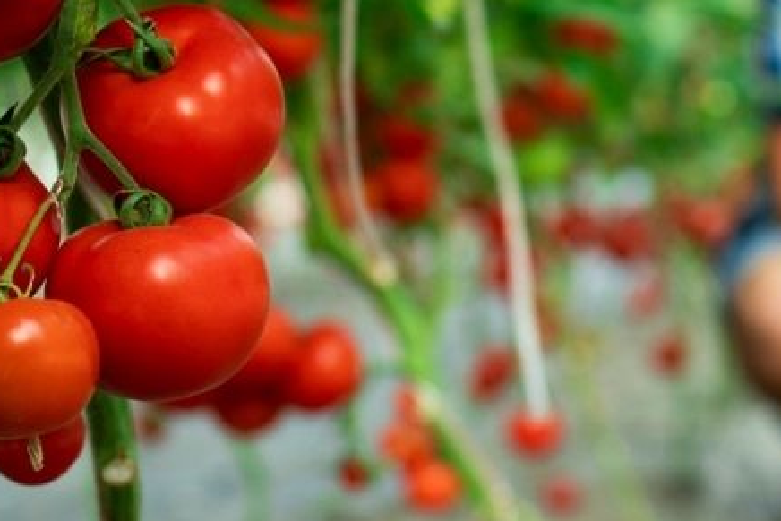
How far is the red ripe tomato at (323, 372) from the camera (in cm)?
108.9
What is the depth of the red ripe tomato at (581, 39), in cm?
165.0
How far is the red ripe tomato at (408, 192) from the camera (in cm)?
150.2
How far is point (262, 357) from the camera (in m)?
1.015
